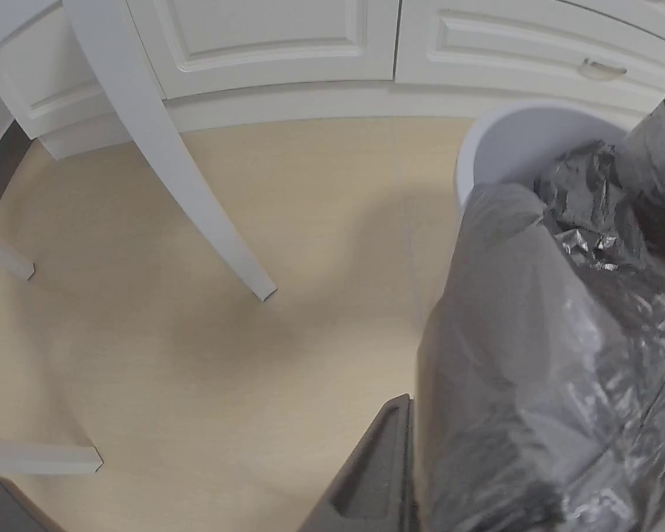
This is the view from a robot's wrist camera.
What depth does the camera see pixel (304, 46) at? I'd estimate 40.7 centimeters.
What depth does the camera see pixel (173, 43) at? I'd estimate 39.2 centimeters.
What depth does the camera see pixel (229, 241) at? I'd estimate 28.0 centimeters.
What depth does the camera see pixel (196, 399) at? I'd estimate 34.7 centimeters.
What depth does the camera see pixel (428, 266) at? I'd estimate 38.6 centimeters.
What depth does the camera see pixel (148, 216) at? I'd estimate 48.2 centimeters.
